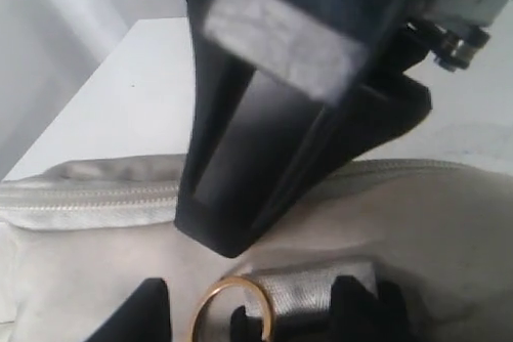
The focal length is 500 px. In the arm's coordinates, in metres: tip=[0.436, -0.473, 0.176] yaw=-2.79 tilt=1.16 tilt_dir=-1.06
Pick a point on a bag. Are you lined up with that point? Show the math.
Bag: at (423, 216)
Spot straight below the gripper: (263, 335)
Offset right in the image ≈ 0.045 m
Offset up in the image ≈ 0.024 m
Image right, in the arm's axes = (cos(yaw), sin(yaw)) = (cos(-2.79), sin(-2.79)) = (-0.939, -0.344)
Image up, in the arm's axes = (-sin(yaw), cos(yaw)) = (0.344, -0.939)
Move = offset right × image right + offset up × image up = 0.045 × (-0.939, -0.344) + 0.024 × (0.344, -0.939) = (-0.034, -0.038) m
New position = tip + move = (0.436, -0.473) + (-0.034, -0.038) = (0.402, -0.511) m
Distance to move = √((-0.034)² + (-0.038)²) = 0.051 m
Lined up (within 0.02 m)? 0.051 ≥ 0.02, so no
